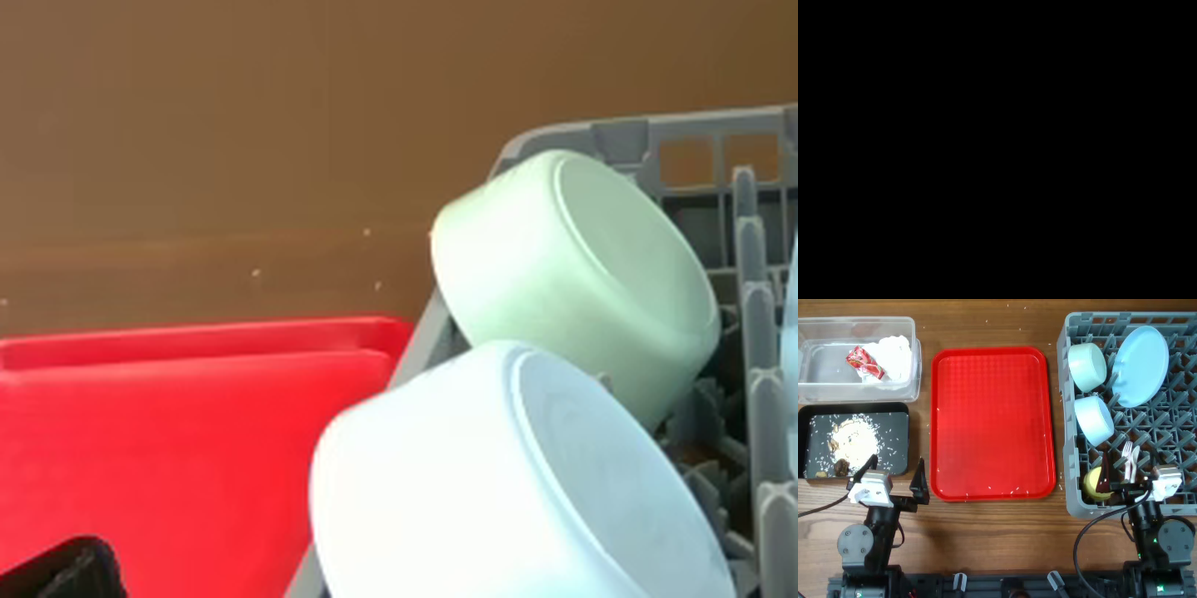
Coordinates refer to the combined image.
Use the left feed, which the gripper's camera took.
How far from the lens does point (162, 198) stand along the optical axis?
69.9 centimetres

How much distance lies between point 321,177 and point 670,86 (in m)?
0.241

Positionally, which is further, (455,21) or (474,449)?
(455,21)

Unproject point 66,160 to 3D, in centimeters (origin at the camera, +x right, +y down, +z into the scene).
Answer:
(-22.4, -9.8, 70.5)

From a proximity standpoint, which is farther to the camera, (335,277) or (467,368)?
(335,277)

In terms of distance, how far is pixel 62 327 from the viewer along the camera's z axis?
0.624 meters

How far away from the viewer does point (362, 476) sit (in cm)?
21.4

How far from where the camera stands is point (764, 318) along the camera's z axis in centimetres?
36.2

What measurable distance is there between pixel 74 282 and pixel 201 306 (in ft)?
0.395

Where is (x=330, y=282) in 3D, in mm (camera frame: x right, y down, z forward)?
(-39, -11, 599)

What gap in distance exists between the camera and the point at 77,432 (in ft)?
1.663

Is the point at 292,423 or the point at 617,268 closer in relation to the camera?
the point at 617,268

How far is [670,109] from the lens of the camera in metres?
0.566

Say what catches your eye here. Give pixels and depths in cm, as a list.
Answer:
- blue bowl (517, 564): 18.9 cm

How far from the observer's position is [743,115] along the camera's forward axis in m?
0.433

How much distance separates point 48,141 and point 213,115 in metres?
0.124

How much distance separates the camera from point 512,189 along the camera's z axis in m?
0.334

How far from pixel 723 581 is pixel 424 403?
8.6 centimetres
